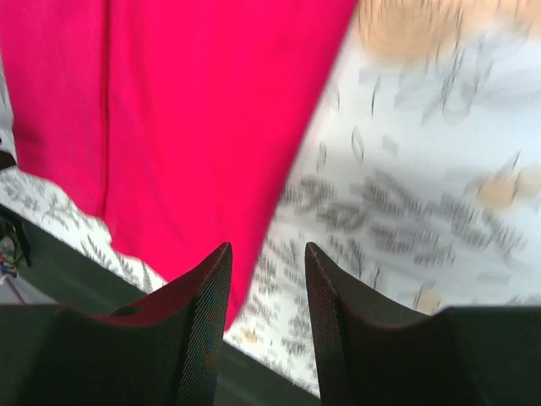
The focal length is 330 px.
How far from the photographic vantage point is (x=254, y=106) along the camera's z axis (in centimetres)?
15.5

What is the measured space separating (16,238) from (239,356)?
1.066 feet

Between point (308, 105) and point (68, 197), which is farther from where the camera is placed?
point (68, 197)

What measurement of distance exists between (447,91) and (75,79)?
21.7cm

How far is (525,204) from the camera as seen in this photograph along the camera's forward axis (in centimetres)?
12.0

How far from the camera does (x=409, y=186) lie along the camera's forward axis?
5.45 inches

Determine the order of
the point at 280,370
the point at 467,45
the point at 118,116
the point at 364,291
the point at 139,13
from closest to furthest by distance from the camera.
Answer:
the point at 364,291 < the point at 467,45 < the point at 139,13 < the point at 118,116 < the point at 280,370

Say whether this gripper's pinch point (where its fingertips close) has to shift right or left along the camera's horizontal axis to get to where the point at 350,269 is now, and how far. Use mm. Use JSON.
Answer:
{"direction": "right", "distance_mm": 42}

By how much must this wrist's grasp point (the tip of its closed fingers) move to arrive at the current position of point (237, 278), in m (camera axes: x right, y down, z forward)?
(-0.020, 0.027, 0.064)

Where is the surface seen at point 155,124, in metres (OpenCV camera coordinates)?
(-0.066, -0.047, 0.190)

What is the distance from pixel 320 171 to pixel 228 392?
23.1 centimetres

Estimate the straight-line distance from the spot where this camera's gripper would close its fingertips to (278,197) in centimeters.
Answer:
3.4

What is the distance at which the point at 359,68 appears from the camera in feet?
0.43

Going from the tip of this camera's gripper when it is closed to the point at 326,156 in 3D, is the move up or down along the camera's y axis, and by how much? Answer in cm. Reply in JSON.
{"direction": "up", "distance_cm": 4.2}

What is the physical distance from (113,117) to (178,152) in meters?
0.06

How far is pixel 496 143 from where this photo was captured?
0.12 m

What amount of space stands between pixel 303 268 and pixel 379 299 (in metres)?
0.10

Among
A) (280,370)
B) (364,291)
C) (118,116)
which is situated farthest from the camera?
(280,370)

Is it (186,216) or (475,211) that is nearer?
(475,211)

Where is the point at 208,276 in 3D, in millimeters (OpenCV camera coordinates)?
(-19, 21, 101)

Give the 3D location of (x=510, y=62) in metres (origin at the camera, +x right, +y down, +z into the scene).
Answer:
(0.077, -0.047, 0.106)

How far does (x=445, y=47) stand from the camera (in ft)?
0.37

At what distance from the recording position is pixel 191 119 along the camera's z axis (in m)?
0.18

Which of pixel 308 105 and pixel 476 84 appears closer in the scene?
pixel 476 84

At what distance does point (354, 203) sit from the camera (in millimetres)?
155

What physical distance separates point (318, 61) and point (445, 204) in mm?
78

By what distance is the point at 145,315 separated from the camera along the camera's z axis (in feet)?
0.23
